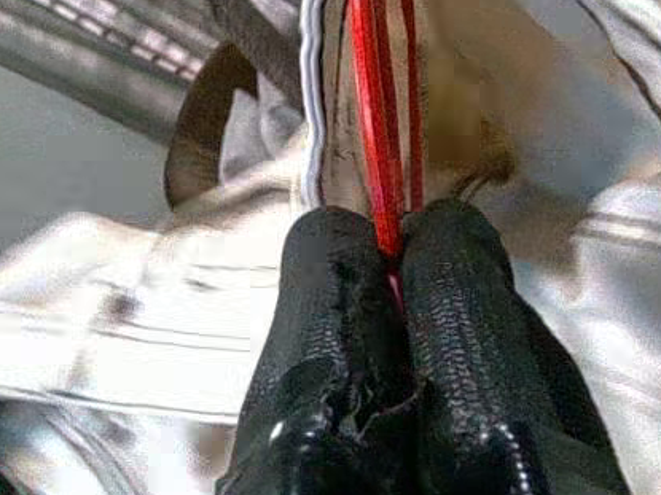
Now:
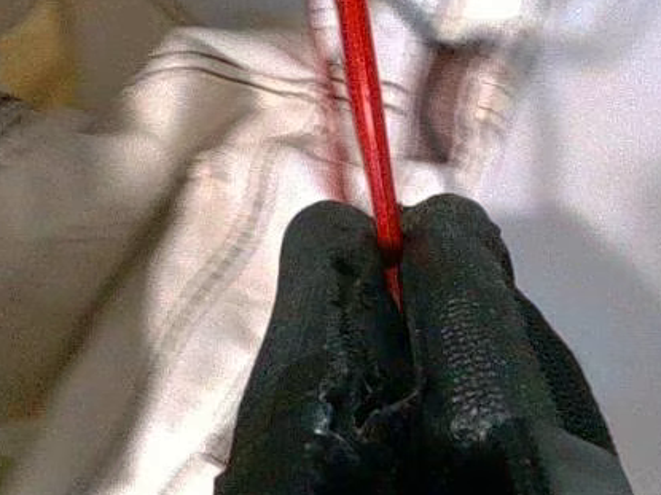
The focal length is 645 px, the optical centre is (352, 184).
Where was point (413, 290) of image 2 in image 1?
on the gripper
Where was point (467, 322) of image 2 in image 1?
on the gripper
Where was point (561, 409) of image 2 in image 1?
on the gripper
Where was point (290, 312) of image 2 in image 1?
on the gripper
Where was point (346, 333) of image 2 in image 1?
on the gripper
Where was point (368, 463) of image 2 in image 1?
on the gripper
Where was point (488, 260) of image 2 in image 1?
on the gripper
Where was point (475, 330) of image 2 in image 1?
on the gripper
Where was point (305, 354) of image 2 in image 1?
on the gripper
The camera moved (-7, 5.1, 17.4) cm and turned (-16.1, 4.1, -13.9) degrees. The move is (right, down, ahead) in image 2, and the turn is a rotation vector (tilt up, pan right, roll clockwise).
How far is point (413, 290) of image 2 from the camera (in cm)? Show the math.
Same point in image 1: it moves with the camera, so can't triangulate
Depth ≈ 7.3 cm
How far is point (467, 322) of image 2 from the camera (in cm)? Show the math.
Same point in image 1: it moves with the camera, so can't triangulate
Depth ≈ 6.5 cm
